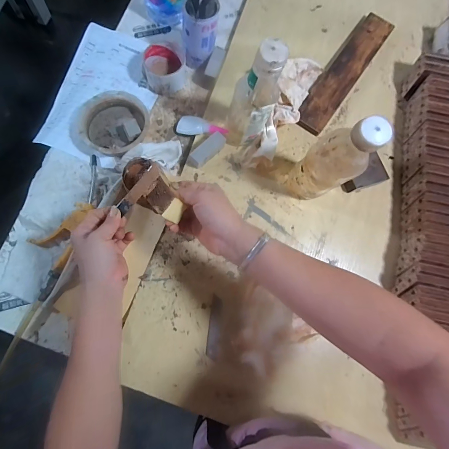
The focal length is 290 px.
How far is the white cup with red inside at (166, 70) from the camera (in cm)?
57.9
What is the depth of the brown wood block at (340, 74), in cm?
58.8
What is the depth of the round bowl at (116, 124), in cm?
55.3
